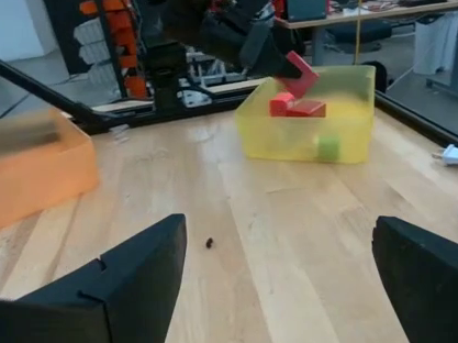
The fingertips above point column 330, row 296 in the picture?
Yes.
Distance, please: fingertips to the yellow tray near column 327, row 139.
372 millimetres.
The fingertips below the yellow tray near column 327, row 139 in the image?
Yes.
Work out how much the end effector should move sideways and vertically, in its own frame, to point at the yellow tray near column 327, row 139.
99 millimetres right / 74 millimetres down.
